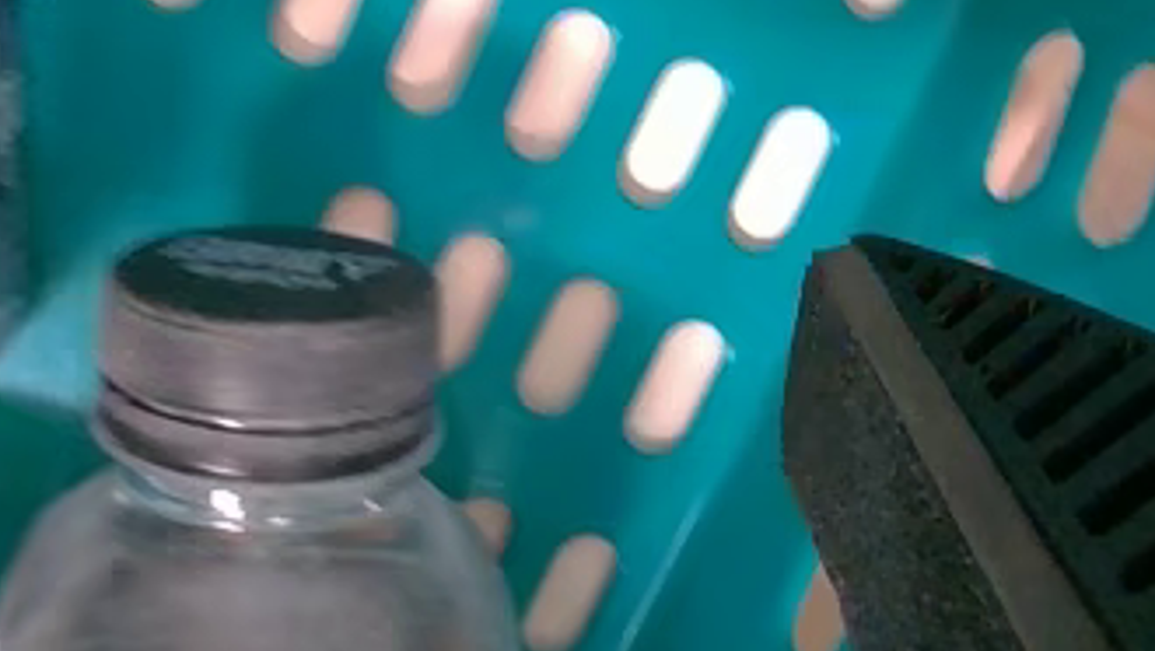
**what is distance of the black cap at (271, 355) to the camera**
Roughly 5.6 in

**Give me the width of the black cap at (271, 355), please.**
Roughly 1.5 in

